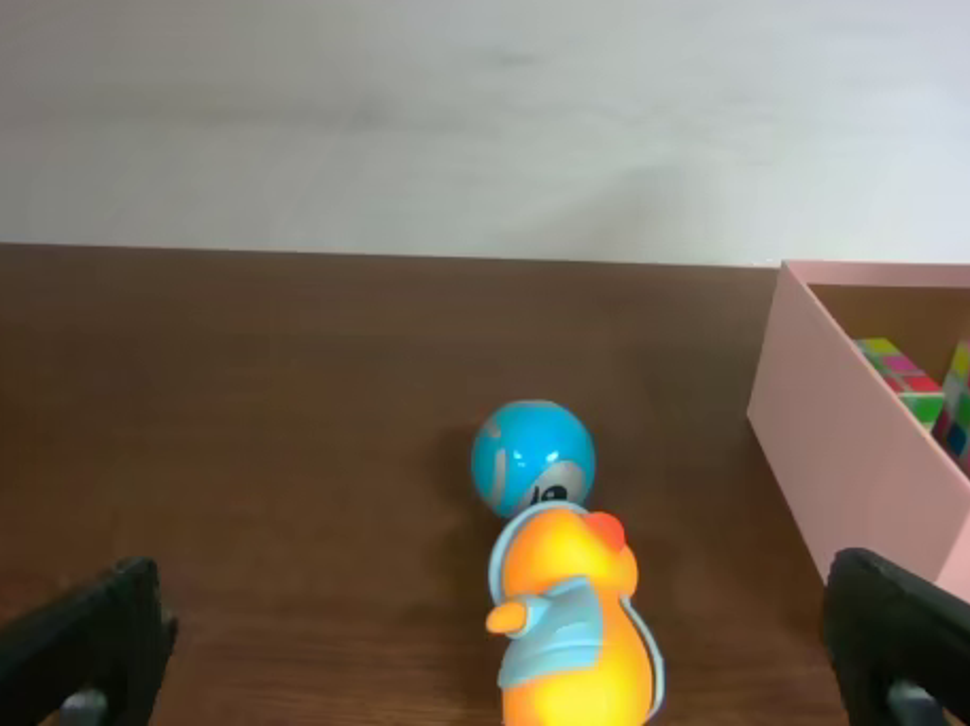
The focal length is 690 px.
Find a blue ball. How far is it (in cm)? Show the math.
Location: (531, 446)
Opposite edges: (473, 467), (591, 444)
Size in the image = √((591 − 473)² + (467 − 444)²) = 120 px
Physical size ≈ 5.7 cm
Depth = focal length × physical size / size in the image = 690 × 5.7 / 120 = 32.8 cm
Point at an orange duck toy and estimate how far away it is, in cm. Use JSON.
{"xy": [578, 680], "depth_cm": 22.1}
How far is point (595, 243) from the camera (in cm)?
62.5
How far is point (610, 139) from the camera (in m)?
0.58
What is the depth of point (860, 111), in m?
0.55
